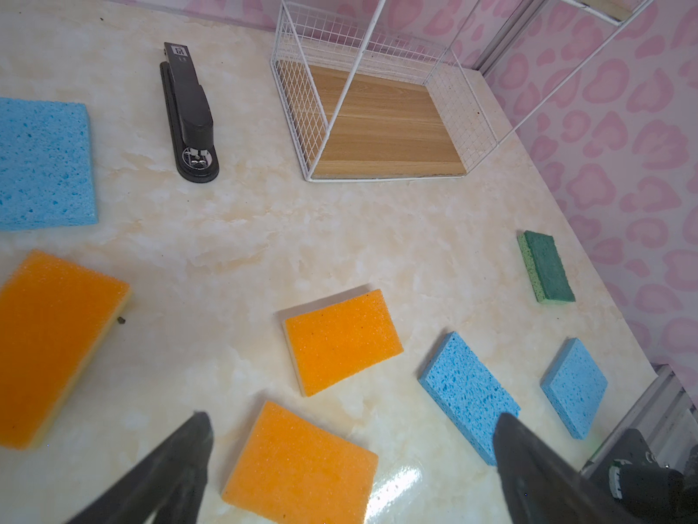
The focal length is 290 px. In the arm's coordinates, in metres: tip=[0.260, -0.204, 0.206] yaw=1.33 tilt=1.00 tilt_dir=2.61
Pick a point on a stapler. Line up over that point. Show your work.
Stapler: pixel (188, 108)
Going straight down, the gripper lands at: (258, 427)
Error right in the picture ≈ -0.104 m
Error up in the picture ≈ 0.251 m
Picture right, in the arm's axes = (cos(yaw), sin(yaw)) = (cos(1.33), sin(1.33)) = (0.238, 0.971)
Picture up, in the arm's axes = (-sin(yaw), cos(yaw)) = (-0.971, 0.238)
Move = error right × picture right + error up × picture up = -0.104 × (0.238, 0.971) + 0.251 × (-0.971, 0.238) = (-0.268, -0.041) m
Target = tip + move = (0.260, -0.204) + (-0.268, -0.041) = (-0.008, -0.245) m
Distance to move = √((-0.268)² + (-0.041)²) = 0.271 m
Already lined up (within 0.02 m)? 0.271 ≥ 0.02, so no
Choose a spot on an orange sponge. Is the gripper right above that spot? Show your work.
Orange sponge: pixel (13, 363)
Going straight down, the gripper lands at: (258, 427)
Error right in the picture ≈ -0.166 m
Error up in the picture ≈ 0.038 m
Picture right, in the arm's axes = (cos(yaw), sin(yaw)) = (cos(1.33), sin(1.33)) = (0.238, 0.971)
Picture up, in the arm's axes = (-sin(yaw), cos(yaw)) = (-0.971, 0.238)
Move = error right × picture right + error up × picture up = -0.166 × (0.238, 0.971) + 0.038 × (-0.971, 0.238) = (-0.076, -0.152) m
Target = tip + move = (0.260, -0.204) + (-0.076, -0.152) = (0.184, -0.356) m
Distance to move = √((-0.076)² + (-0.152)²) = 0.170 m
Lined up (within 0.02 m)? 0.170 ≥ 0.02, so no
